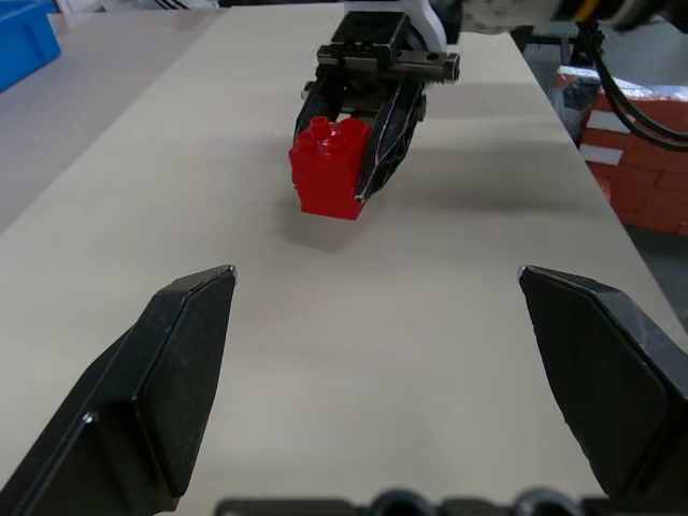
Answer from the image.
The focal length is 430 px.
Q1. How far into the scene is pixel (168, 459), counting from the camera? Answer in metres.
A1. approximately 0.065m

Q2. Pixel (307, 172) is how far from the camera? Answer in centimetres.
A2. approximately 23.8cm

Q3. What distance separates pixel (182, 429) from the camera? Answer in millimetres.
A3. approximately 69mm

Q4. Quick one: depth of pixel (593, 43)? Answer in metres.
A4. approximately 0.262m

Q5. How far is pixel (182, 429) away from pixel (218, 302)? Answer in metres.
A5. approximately 0.028m

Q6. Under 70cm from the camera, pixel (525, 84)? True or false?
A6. true

